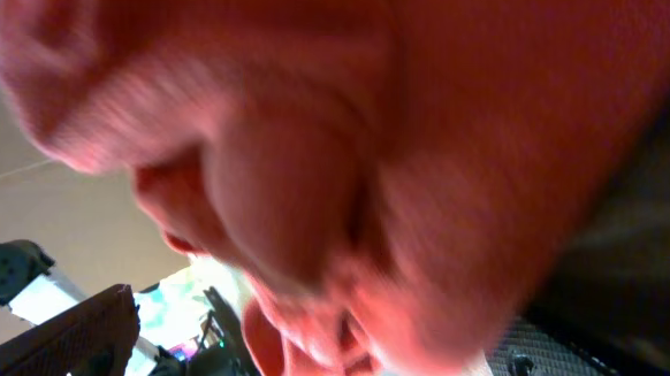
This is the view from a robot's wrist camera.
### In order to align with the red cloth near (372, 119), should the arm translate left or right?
Right.

